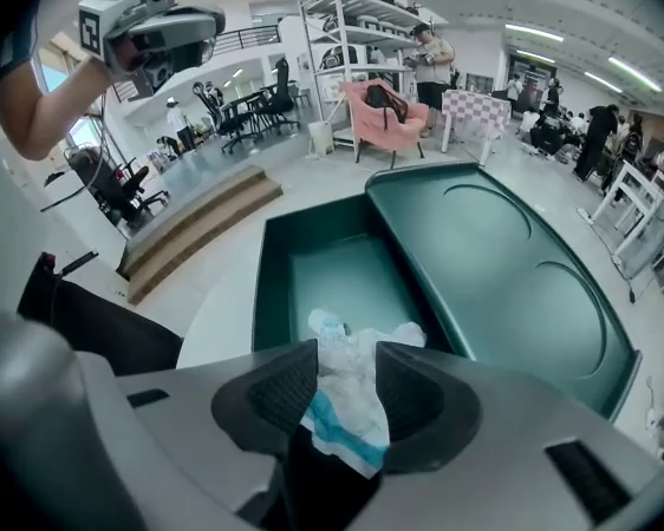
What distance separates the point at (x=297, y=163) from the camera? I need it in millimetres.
3435
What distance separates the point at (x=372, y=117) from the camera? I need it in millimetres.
2058
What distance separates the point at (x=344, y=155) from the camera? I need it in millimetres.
3347
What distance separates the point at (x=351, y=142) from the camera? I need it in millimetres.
3254
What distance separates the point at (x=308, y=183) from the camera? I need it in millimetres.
2831
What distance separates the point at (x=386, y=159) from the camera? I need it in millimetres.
2949
